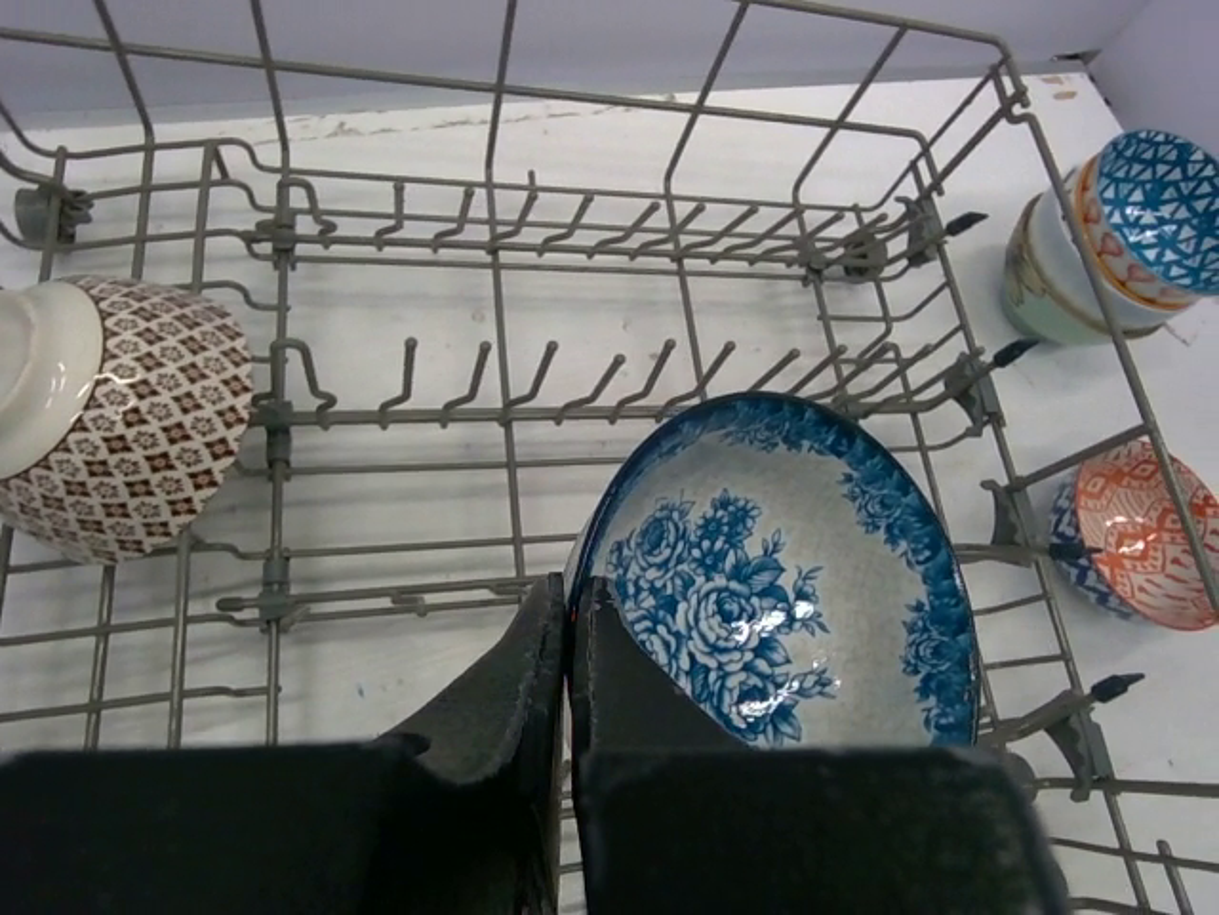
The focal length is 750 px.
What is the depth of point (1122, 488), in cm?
48.3
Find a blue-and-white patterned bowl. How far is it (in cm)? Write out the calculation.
Pixel: (776, 561)
Edge pixels: (636, 452), (977, 725)
Apparent size = √((977 − 636)² + (725 − 452)²) = 437 px
True size ≈ 10.8 cm
Distance = focal length × true size ÷ apparent size = 750 × 10.8 ÷ 437 = 18.5 cm
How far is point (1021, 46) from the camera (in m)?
0.67
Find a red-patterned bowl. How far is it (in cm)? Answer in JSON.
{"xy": [1111, 506], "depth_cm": 48.6}
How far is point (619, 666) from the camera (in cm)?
9.6
